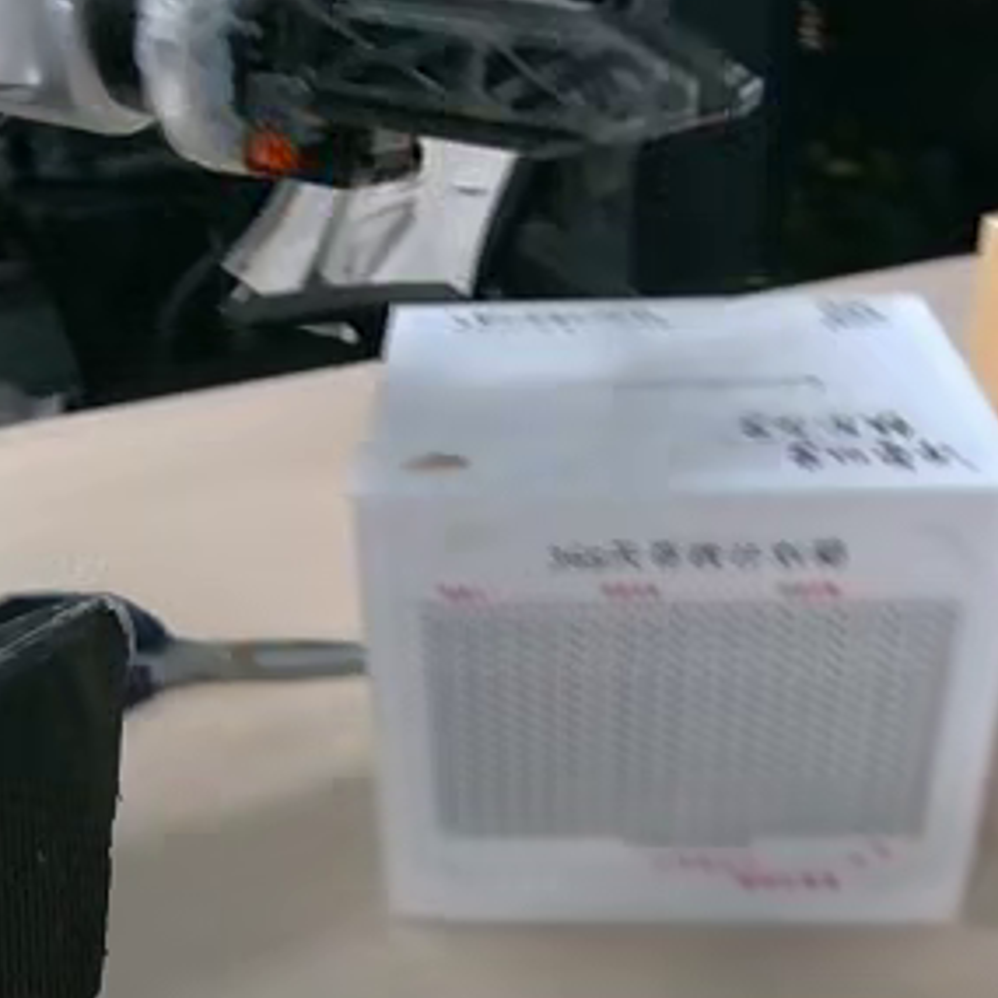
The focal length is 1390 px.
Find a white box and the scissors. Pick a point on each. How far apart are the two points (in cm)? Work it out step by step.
White box: at (691, 548), depth ≈ 33.4 cm
Scissors: at (169, 663), depth ≈ 49.0 cm
Offset across the image ≈ 16.2 cm
Depth offset = 49.0 − 33.4 = 15.6 cm
Straight-line distance = √(offset across the image² + depth offset²) = √(16.2² + 15.6²) = 22.5 cm
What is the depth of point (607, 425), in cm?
35.7
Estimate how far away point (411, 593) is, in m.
0.351
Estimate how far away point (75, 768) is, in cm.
9.0
